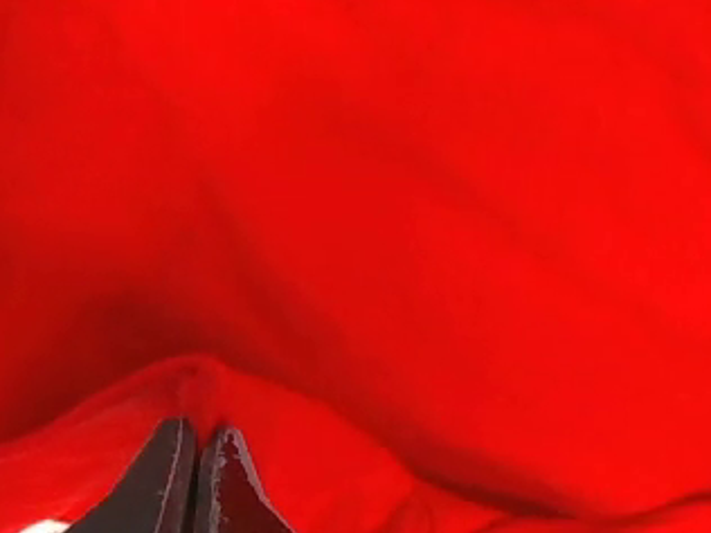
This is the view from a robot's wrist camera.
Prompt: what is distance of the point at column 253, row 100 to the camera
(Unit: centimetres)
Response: Around 29.2 centimetres

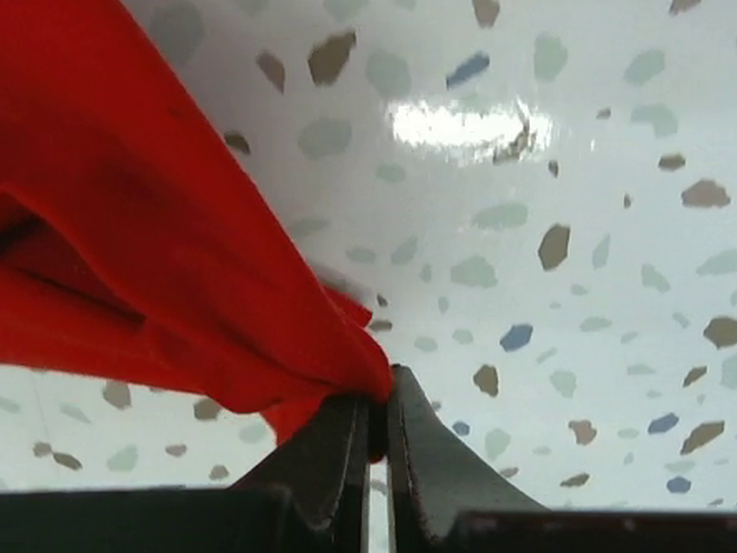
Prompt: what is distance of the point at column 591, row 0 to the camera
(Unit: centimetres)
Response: Around 21.3 centimetres

